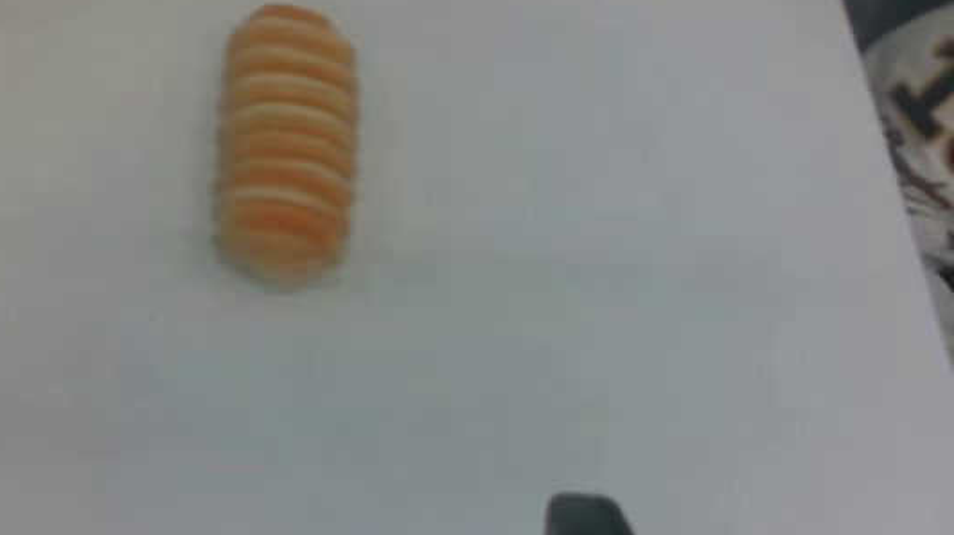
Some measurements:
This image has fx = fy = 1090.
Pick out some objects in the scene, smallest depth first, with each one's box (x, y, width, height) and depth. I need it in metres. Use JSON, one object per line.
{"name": "orange striped bread roll", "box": [216, 5, 142, 279], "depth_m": 0.476}
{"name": "white printed fabric", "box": [864, 5, 90, 354], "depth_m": 0.607}

